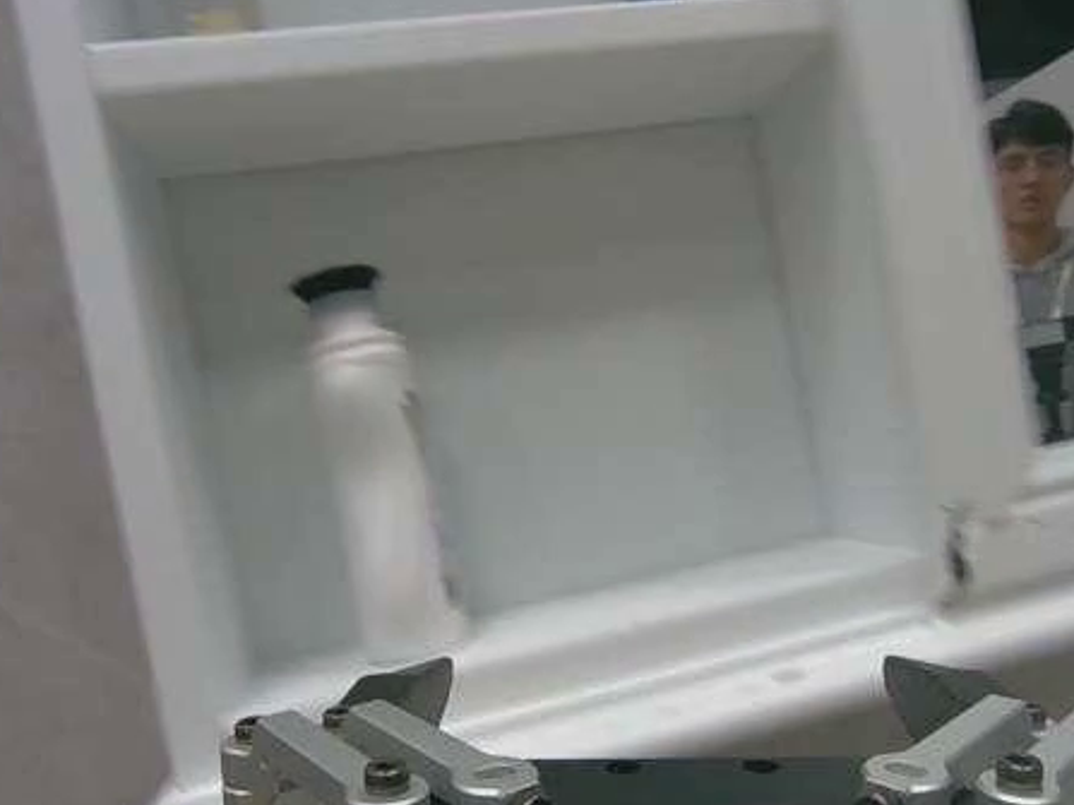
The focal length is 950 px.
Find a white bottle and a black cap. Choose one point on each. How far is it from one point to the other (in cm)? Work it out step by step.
White bottle: pixel (364, 388), depth ≈ 33.7 cm
Black cap: pixel (359, 277), depth ≈ 34.6 cm
Gap in the image plane ≈ 4.1 cm
Depth gap = 34.6 − 33.7 = 0.9 cm
Total distance = √(gap in the image plane² + depth gap²) = √(4.1² + 0.9²) = 4.2 cm
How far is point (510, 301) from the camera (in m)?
0.423
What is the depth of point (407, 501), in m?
0.341
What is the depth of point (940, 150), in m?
0.345
